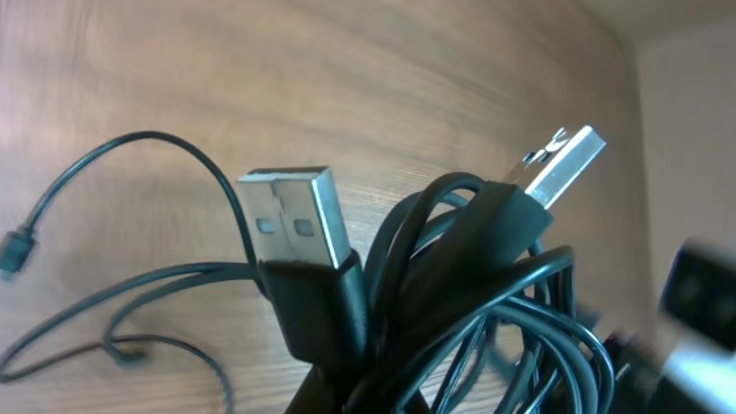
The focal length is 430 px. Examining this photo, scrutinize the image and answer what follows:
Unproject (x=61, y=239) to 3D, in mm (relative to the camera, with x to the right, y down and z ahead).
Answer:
(-171, 18, 233)

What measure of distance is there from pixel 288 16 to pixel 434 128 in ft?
0.592

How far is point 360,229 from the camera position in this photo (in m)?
0.368

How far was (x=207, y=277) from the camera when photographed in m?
0.282

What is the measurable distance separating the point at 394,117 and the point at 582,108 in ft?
1.369

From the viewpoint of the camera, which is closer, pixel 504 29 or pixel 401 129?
pixel 401 129

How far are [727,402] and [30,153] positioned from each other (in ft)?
1.168

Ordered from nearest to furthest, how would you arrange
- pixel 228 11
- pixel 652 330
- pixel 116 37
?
pixel 116 37, pixel 228 11, pixel 652 330

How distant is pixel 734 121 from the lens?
747mm

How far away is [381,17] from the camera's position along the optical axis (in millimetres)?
409

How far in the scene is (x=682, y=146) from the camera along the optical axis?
79.8 centimetres

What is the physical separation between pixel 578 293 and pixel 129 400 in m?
0.571

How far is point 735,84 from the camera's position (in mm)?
753

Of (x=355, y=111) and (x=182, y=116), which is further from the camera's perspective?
(x=355, y=111)

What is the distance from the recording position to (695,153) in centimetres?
78.3

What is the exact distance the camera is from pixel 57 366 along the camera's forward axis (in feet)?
0.744

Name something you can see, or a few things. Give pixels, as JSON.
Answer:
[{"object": "bundled cables", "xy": [468, 251]}]

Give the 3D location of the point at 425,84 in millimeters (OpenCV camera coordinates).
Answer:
(59, -125, 439)
